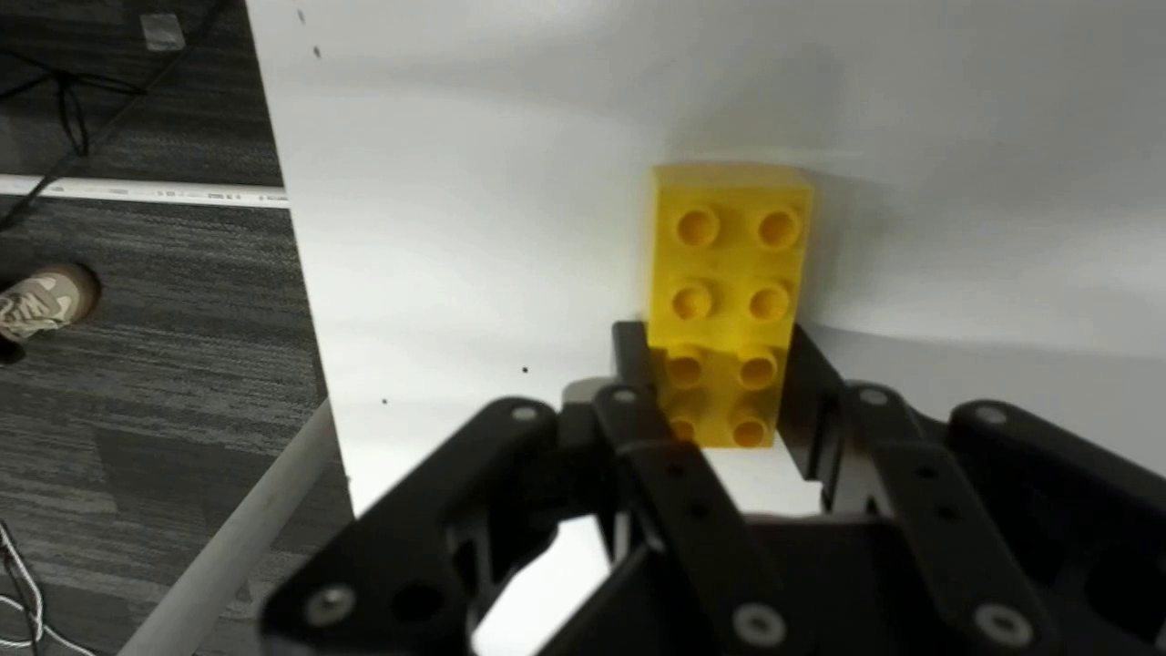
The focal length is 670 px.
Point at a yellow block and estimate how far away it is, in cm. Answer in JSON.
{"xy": [731, 206], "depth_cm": 13.5}
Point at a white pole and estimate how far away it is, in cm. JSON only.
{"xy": [176, 627], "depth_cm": 40.0}
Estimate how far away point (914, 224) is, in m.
0.153
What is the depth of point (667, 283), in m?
0.143
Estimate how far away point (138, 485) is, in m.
1.434
